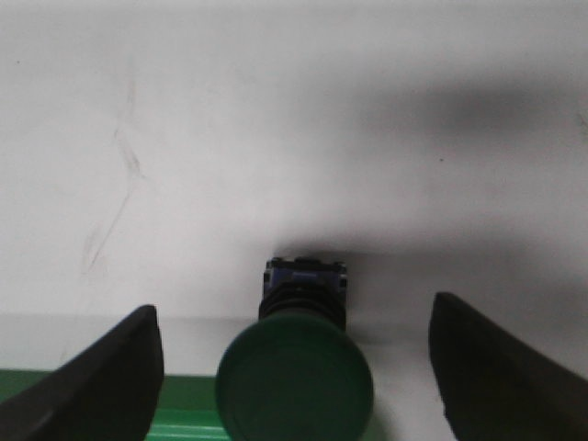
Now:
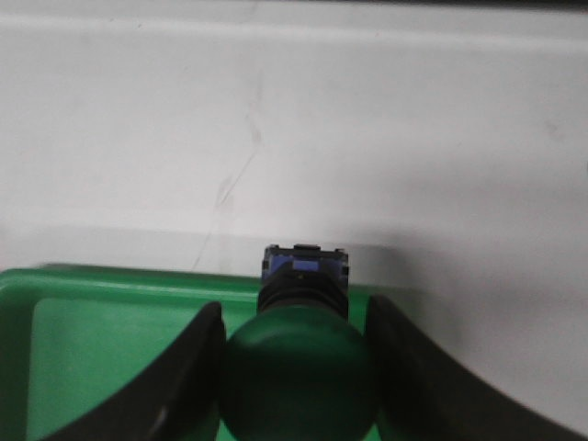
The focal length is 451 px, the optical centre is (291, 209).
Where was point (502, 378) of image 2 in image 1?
out of view
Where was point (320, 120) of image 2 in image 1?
[227, 134]
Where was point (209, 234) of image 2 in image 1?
[75, 315]
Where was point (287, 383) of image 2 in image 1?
moved
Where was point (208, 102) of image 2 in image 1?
[54, 115]
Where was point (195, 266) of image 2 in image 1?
[60, 363]
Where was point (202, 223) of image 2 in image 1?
[64, 300]
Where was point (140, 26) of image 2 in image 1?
out of view
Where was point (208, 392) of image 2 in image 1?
on the gripper
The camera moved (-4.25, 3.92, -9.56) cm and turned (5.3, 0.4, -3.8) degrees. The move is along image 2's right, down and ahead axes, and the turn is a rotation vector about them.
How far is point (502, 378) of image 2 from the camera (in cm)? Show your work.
Same point in image 1: out of view, so can't triangulate
Depth ~ 26.6 cm
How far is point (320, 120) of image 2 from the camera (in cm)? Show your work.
Same point in image 1: (227, 134)
Lens distortion: small
Corrected for the turn = (227, 134) rotated by (-5.3, -0.4, 3.8) degrees = (228, 172)
Disparity in x = 228 - 320 = -92 px
Pixels from centre = 228 - 291 = -63 px
Depth = (focal length * move right - pixels from centre * move ahead) / disparity = (451 * (-4.25) - (-63) * (-9.56)) / (-92) = (-1916.75 - 602.28) / (-92) = -2519.03 / (-92) = 27.4 cm
